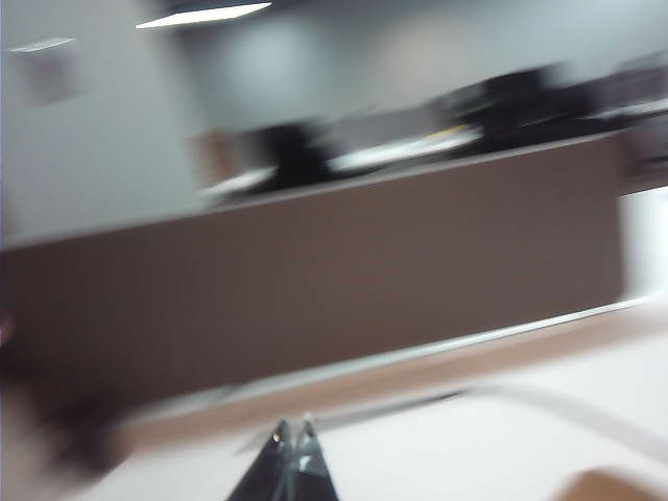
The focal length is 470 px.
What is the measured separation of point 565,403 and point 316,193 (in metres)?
0.465

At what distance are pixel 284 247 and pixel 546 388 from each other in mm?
445

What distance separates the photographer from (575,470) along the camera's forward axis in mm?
560

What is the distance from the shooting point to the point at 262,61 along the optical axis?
289.2cm

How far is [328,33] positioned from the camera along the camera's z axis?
2.923m

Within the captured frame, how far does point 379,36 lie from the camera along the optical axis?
117.05 inches

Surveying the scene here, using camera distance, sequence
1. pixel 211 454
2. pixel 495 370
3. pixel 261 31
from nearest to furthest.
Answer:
pixel 211 454, pixel 495 370, pixel 261 31

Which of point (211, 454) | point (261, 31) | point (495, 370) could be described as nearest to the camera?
point (211, 454)

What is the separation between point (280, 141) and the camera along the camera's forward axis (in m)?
2.397

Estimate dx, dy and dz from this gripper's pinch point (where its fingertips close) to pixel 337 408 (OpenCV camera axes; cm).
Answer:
(0.1, 20.6, 64.1)

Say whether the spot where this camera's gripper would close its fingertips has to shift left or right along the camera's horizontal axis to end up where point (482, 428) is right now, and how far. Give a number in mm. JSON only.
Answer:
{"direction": "right", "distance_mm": 200}

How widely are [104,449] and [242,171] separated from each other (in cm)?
188.9

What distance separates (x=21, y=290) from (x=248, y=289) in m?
0.316

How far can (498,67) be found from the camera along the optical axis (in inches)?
123.13

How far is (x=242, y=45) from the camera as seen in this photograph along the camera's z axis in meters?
2.848

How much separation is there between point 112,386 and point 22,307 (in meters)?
0.178

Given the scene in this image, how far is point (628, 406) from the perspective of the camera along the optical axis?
647mm

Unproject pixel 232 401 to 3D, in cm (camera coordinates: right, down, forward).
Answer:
(-18.5, 25.1, 79.6)

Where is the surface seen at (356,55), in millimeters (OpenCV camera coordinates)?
(85, -1229, 2980)

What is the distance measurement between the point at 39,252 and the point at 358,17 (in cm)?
273.4

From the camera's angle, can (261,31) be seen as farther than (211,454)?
Yes

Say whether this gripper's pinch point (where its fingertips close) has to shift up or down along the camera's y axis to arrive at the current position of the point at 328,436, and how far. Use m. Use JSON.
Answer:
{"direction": "down", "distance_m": 0.226}

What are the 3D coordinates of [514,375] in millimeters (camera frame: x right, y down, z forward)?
(271, 195, 752)

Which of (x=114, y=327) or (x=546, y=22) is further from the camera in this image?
(x=546, y=22)

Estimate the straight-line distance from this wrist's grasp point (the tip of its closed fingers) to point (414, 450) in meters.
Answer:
0.588

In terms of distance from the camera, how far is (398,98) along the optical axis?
3079 mm
